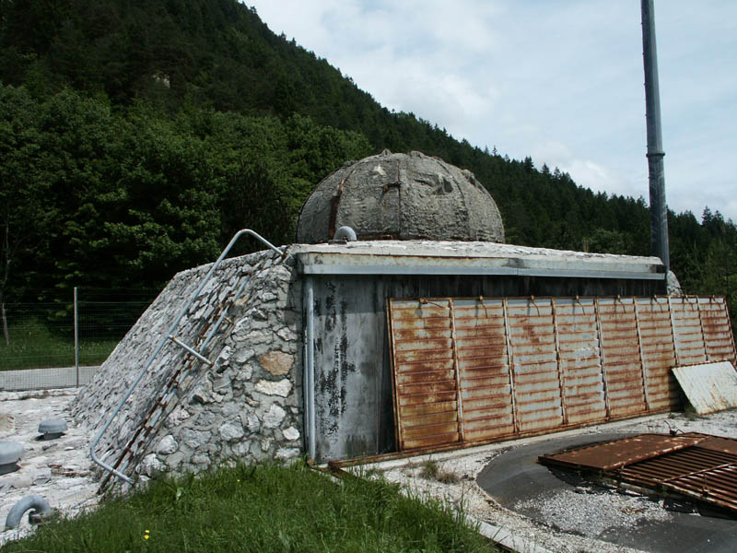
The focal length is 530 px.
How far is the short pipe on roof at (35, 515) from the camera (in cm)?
440.6
